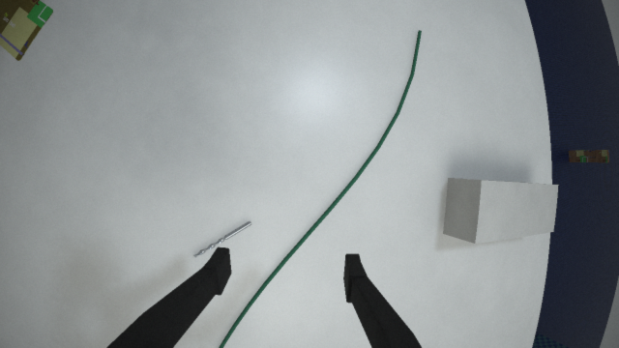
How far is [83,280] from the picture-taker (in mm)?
192

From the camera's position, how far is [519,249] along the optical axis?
323mm

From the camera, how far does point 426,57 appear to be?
27.0 centimetres

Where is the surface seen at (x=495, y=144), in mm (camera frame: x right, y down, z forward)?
(209, -33, 300)

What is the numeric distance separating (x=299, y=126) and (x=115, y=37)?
0.555 feet

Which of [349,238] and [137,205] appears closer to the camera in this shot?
[137,205]

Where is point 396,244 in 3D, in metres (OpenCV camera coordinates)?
(0.079, 0.064, 0.267)

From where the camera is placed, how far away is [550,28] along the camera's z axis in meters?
1.708

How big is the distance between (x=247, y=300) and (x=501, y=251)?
0.293m

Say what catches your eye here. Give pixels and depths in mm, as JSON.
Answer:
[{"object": "card", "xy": [21, 24], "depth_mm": 163}, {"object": "block", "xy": [498, 209], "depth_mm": 245}]

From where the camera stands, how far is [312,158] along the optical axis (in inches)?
9.52

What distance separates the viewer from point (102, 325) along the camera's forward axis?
196 millimetres

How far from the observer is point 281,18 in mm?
230

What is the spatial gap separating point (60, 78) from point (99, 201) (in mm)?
107

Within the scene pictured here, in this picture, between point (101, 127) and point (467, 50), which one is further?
point (467, 50)

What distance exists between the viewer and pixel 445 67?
277 millimetres

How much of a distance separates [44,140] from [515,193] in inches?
16.62

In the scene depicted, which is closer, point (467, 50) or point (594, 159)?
point (467, 50)
